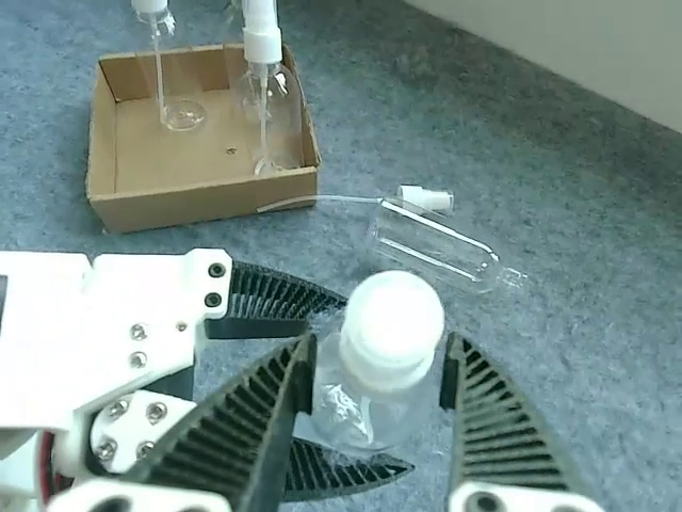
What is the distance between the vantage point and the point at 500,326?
0.326 metres

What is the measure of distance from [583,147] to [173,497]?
0.434 m

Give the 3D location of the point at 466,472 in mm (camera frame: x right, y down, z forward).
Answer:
(19, 36, 80)

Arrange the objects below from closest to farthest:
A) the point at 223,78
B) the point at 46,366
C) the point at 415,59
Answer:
the point at 46,366 → the point at 223,78 → the point at 415,59

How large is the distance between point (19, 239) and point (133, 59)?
0.166 meters

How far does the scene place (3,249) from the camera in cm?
33.4

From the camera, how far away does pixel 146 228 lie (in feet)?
1.137

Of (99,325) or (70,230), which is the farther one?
(70,230)

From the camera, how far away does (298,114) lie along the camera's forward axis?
328mm

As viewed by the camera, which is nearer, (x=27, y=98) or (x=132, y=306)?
(x=132, y=306)

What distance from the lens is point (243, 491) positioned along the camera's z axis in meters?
0.078

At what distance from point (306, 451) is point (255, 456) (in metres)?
0.066

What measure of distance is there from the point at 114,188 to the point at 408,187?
0.722 ft

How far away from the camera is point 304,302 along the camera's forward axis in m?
0.177

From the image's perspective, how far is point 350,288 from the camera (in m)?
0.334

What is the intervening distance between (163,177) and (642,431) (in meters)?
0.373

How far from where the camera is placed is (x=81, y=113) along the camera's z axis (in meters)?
0.405

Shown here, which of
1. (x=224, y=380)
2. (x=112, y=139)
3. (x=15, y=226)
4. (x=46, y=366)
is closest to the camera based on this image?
(x=46, y=366)

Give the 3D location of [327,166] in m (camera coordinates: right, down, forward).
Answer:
(-0.021, -0.073, 0.390)

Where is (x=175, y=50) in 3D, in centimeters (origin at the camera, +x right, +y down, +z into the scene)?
(-13.2, -15.2, 35.7)

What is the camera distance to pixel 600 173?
40.4 centimetres

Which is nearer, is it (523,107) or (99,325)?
(99,325)

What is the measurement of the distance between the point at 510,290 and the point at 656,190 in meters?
0.169
